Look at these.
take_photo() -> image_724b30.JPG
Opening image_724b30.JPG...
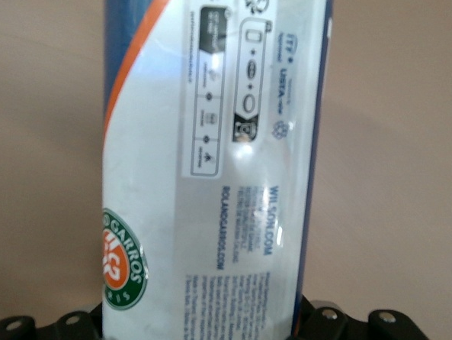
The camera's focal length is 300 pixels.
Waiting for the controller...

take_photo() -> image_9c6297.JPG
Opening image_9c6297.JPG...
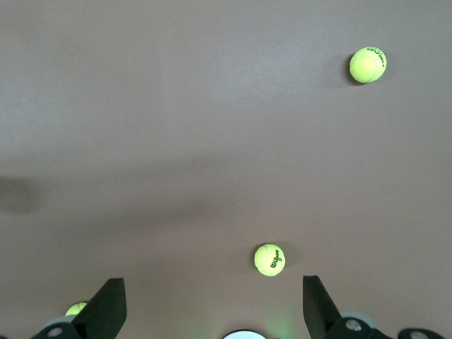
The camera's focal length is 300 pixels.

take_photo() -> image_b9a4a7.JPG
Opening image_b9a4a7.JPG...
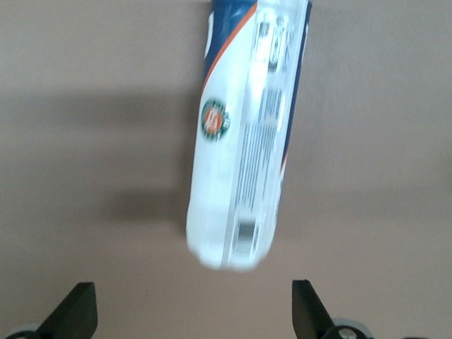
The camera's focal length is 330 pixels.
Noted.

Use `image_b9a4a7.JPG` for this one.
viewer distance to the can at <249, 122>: 22.9cm.
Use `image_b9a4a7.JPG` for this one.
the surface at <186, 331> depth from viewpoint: 35.6cm.
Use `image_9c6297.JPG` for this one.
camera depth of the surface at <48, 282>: 72.8cm.
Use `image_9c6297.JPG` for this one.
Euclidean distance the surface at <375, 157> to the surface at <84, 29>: 66.2cm.
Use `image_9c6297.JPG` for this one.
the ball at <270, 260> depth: 64.5cm.
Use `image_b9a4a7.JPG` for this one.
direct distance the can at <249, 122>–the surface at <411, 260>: 23.9cm.
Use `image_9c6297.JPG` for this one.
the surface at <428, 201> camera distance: 66.9cm.
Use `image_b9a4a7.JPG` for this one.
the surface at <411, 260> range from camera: 34.0cm.
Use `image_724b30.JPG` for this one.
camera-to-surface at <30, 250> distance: 20.6cm.
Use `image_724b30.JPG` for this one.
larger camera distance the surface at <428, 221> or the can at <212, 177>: The surface at <428, 221>.
